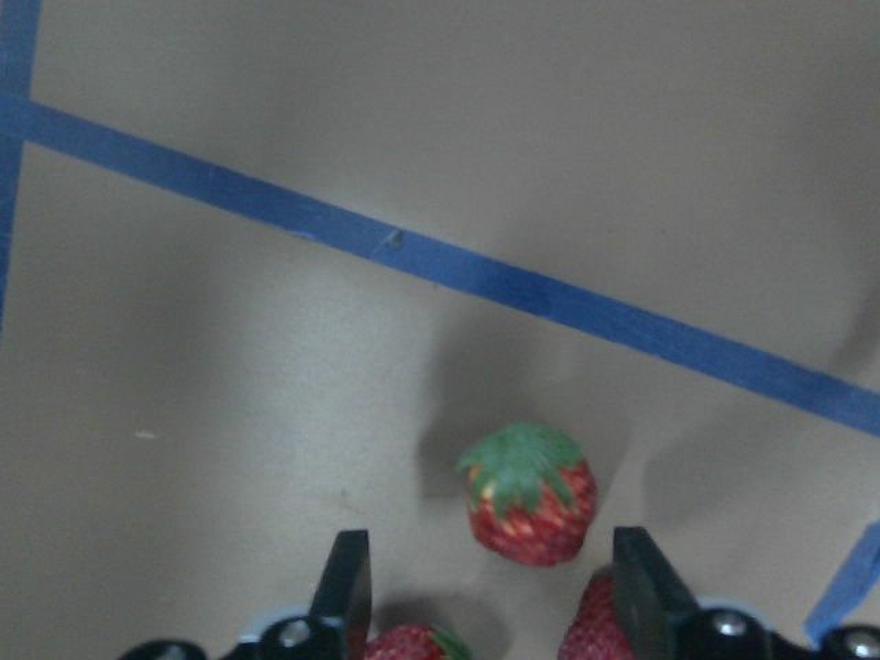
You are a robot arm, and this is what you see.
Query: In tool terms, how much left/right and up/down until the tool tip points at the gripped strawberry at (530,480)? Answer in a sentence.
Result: Before approaching the gripped strawberry at (530,480), the arm must first move 0.7 cm to the right and 2.7 cm up.
